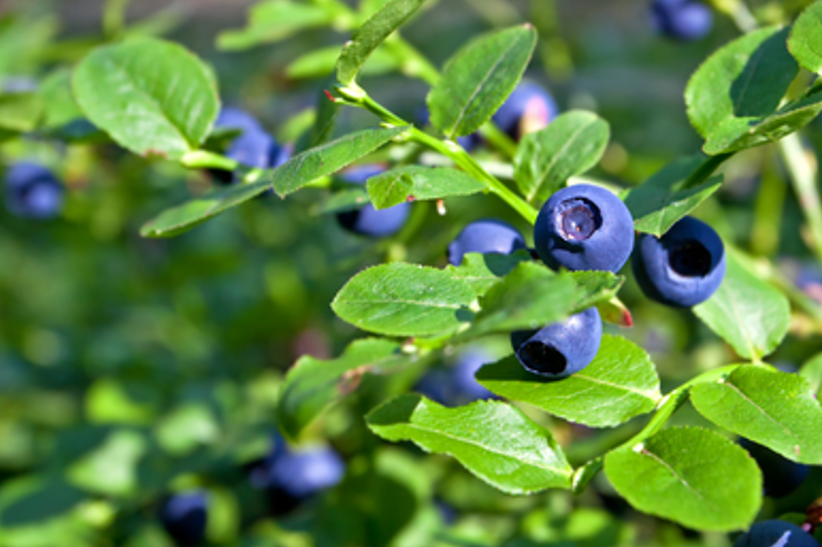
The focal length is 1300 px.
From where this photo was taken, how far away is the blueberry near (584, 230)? roughly 10.2 cm
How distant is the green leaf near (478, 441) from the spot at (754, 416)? roughly 2.2 cm
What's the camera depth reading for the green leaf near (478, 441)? roughly 10.3 cm
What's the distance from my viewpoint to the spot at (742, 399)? roughly 10.4 cm
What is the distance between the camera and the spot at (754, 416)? roughly 10.2 cm
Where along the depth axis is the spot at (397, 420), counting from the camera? roughly 10.6 cm
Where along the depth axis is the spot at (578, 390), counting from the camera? roughly 10.6 cm
